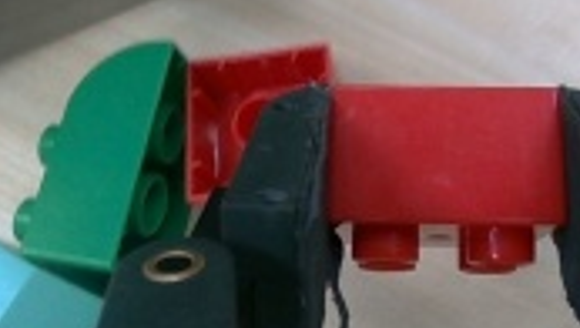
Relative to the camera, point (209, 169) sits at a depth of 15.7 cm.
Along the camera's viewing axis, point (360, 232) is 9.6 cm out.
The image puts point (212, 175) at a depth of 15.8 cm.
As the crow flies, point (209, 169) to point (38, 65) is 6.7 cm.
